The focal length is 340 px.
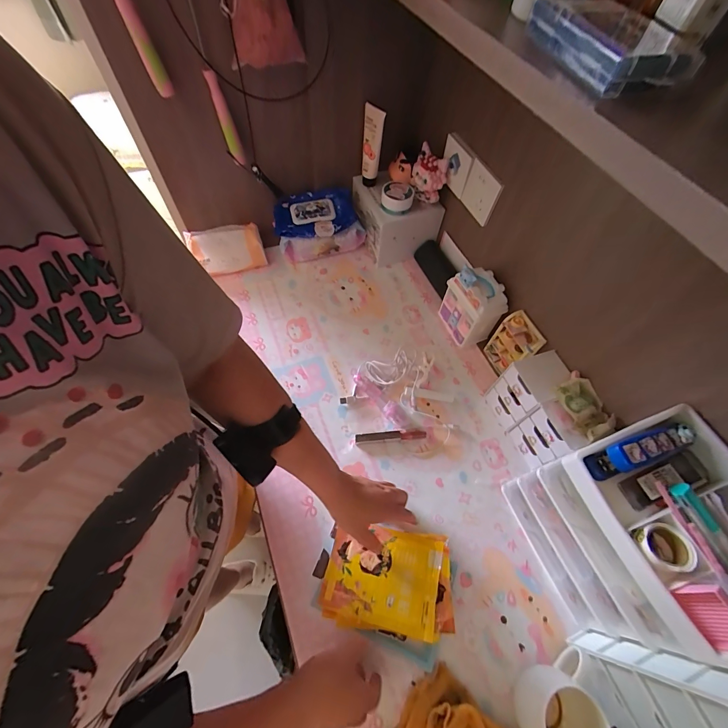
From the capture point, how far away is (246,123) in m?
0.62

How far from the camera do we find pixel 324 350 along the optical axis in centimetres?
71.4

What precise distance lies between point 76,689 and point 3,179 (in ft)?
0.81

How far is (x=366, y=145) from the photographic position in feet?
2.28

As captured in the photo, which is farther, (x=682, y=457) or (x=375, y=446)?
(x=375, y=446)

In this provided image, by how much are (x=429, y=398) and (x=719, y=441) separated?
389mm

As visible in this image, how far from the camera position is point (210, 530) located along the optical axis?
37.5 cm

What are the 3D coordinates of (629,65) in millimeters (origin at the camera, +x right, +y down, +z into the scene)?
(143, -161, 185)

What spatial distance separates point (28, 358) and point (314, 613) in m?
0.50

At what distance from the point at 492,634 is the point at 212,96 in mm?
944

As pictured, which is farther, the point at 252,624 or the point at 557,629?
the point at 252,624

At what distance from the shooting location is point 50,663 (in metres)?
0.16

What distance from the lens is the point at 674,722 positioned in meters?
0.35

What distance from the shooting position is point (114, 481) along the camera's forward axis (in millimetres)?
194

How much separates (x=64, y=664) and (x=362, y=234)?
799mm

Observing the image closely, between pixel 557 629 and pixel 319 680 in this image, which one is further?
pixel 557 629

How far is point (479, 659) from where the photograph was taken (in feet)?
1.56

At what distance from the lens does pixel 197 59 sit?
509 millimetres

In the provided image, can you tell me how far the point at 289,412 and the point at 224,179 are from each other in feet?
1.81

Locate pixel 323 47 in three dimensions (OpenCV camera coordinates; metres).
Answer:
(-0.062, -0.488, 0.530)

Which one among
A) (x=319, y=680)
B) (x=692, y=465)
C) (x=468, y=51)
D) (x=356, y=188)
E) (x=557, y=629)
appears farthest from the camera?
(x=356, y=188)

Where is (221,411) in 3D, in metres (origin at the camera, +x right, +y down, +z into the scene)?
(-0.161, 0.053, 0.389)

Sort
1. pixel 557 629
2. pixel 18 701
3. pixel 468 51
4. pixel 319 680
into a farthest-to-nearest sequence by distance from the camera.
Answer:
pixel 557 629 → pixel 319 680 → pixel 468 51 → pixel 18 701
